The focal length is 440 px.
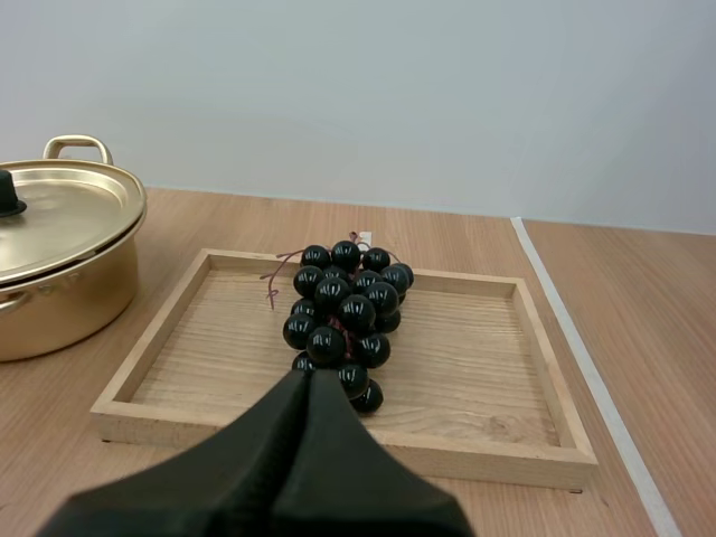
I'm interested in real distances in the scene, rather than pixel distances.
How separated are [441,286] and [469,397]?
10.3 cm

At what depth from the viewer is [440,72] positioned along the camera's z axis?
0.394m

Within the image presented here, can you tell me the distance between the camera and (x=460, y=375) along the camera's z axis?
27.6 cm

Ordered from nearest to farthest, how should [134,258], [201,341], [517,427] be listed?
[517,427], [201,341], [134,258]

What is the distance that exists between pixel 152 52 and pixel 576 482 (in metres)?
0.475

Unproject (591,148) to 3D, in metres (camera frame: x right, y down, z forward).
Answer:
(0.228, -0.123, 0.425)

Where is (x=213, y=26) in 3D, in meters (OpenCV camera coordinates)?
(-0.132, -0.221, 0.385)

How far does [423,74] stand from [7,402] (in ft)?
1.299

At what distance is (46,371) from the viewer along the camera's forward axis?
0.877ft

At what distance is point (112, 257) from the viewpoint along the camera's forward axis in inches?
10.77

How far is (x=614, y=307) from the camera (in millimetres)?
358

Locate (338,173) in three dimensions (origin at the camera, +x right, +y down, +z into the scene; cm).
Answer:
(-2.4, -10.5, 45.9)

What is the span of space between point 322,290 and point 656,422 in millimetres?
221

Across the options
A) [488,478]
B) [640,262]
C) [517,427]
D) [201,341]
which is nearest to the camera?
[488,478]

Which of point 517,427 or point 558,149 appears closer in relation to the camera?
point 517,427

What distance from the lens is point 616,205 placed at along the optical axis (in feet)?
1.501

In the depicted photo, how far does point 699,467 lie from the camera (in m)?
0.243

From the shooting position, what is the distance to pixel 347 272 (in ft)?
0.988

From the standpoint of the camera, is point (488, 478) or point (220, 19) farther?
point (220, 19)

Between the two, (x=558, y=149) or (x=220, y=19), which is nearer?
(x=220, y=19)

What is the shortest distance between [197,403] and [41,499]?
0.261 ft

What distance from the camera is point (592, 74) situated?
386 mm

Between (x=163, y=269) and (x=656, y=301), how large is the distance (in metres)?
0.418
